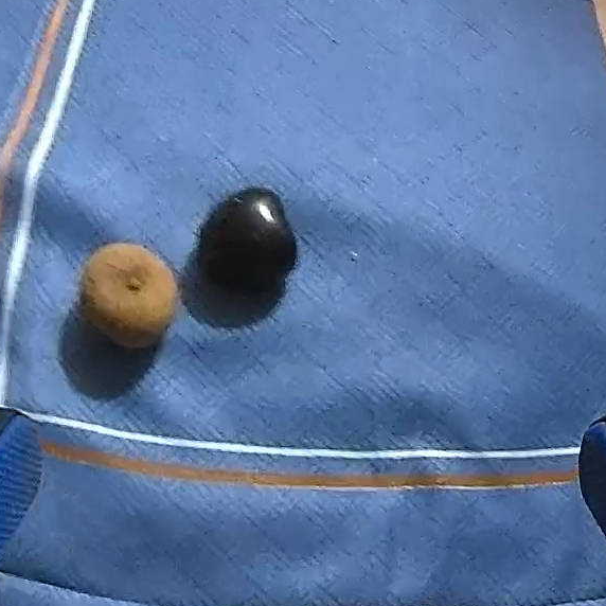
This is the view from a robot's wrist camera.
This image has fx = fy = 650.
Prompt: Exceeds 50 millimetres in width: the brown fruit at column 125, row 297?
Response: no

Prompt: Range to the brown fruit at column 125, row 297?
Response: Roughly 15.2 centimetres.

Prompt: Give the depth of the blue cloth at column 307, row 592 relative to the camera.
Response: That's 14.6 centimetres.

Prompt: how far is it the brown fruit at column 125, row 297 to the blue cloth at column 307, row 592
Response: Somewhere around 8.8 centimetres.

